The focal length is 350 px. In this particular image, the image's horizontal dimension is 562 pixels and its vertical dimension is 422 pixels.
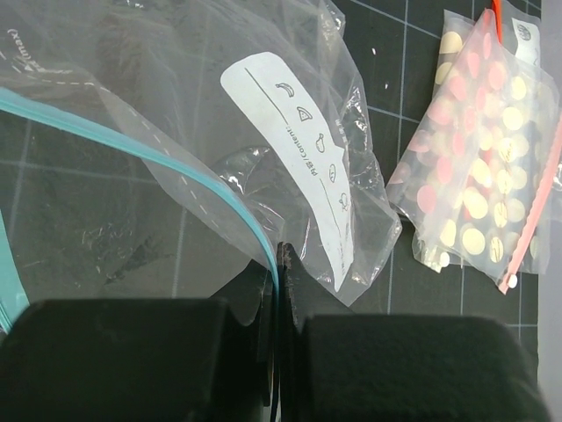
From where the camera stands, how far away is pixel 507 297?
415 mm

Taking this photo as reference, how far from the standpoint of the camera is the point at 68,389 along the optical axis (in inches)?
1.15

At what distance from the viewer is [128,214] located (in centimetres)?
25.2

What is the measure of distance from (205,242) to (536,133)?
44.4cm

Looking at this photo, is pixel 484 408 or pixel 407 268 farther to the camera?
pixel 407 268

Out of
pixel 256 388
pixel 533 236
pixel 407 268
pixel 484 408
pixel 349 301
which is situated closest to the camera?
pixel 484 408

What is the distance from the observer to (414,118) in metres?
0.371

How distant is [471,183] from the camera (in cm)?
38.2

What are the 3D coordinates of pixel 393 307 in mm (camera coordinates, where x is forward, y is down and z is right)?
(344, 97, 112)

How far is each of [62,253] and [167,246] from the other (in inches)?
2.71

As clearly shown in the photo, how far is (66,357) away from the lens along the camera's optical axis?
0.031m

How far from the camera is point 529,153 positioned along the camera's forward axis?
433 mm

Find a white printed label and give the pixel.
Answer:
(303, 149)

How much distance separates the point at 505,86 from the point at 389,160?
0.199m

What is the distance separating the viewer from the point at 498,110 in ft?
1.340

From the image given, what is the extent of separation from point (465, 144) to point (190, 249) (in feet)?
0.998

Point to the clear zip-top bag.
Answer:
(176, 132)

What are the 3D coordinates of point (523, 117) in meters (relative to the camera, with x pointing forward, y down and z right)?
(0.431, -0.118, 0.306)

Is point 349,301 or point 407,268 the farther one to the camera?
point 407,268
